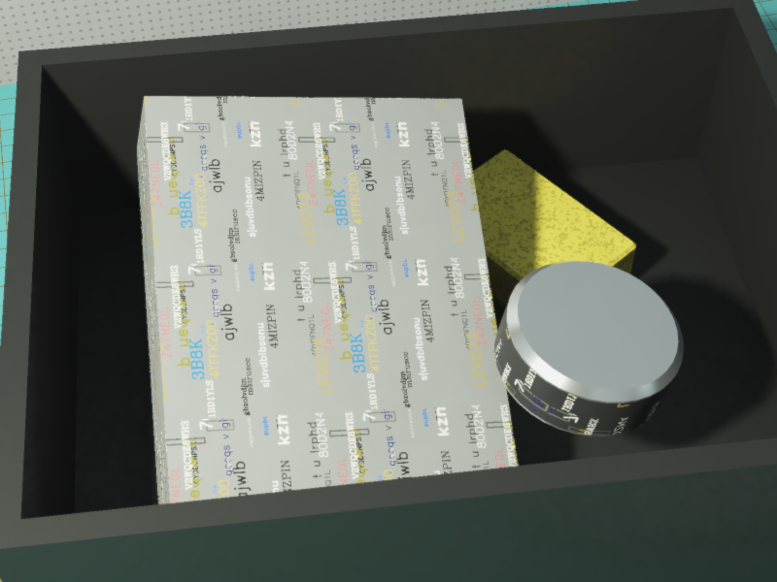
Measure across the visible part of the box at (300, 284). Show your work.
Real size ≈ 16.7 cm
Edge pixels: (145, 301), (486, 264)
Size in pixels = √((486 - 145)² + (301 - 264)²) = 343 px
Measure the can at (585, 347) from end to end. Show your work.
Real size ≈ 8.2 cm
Edge pixels: (506, 308), (668, 388)
Size in pixels = √((668 - 506)² + (388 - 308)²) = 181 px
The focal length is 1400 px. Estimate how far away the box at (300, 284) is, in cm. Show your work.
Depth = focal length × real size / size in pixels = 1400 × 16.7 / 343 = 68.2 cm
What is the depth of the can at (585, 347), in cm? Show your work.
Depth = focal length × real size / size in pixels = 1400 × 8.2 / 181 = 63.4 cm
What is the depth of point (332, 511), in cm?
56.9
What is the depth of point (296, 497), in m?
0.574
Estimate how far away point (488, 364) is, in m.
0.671
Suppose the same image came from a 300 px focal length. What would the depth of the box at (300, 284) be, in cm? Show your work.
Depth = focal length × real size / size in pixels = 300 × 16.7 / 343 = 14.6 cm
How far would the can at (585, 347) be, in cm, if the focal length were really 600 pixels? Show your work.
Depth = focal length × real size / size in pixels = 600 × 8.2 / 181 = 27.2 cm
